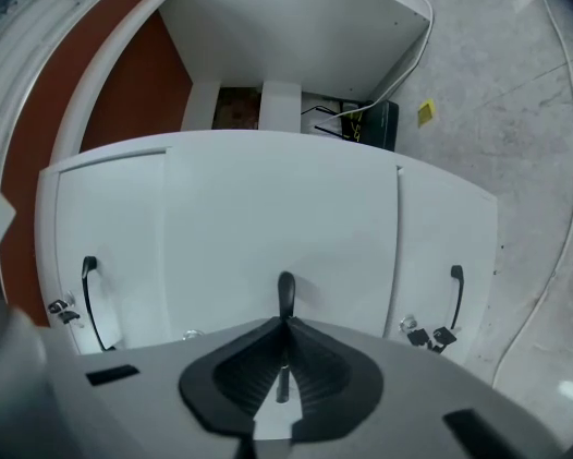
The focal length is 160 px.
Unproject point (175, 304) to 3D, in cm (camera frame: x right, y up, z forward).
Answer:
(-9.8, -6.6, 12.2)

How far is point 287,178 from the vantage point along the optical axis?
122 mm

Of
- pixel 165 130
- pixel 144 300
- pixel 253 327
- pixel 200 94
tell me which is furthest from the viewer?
pixel 200 94

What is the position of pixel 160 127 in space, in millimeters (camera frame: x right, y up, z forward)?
(-387, 320, 392)

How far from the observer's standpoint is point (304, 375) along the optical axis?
77 mm

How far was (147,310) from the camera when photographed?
0.390ft

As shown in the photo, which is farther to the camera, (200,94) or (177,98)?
(200,94)

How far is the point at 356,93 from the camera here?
1.704 ft

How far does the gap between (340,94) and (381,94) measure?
162 mm

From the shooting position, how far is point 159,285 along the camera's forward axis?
0.122 metres

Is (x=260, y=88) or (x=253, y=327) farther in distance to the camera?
(x=260, y=88)

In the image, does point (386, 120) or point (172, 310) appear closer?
point (172, 310)

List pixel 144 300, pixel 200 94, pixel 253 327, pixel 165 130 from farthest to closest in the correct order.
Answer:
pixel 200 94 > pixel 165 130 > pixel 144 300 > pixel 253 327

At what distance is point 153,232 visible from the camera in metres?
0.124

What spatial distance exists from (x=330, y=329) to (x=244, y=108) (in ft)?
2.610

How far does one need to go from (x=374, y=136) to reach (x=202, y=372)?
2.190 ft

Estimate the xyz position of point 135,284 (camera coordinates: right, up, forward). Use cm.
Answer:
(-14.4, -5.0, 11.9)

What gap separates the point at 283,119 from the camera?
0.528 meters

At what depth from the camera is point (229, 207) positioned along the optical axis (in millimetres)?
113

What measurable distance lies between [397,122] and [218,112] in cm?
67.7

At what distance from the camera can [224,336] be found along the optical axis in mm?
73

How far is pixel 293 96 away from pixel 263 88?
0.118m

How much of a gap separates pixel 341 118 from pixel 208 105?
54.3cm
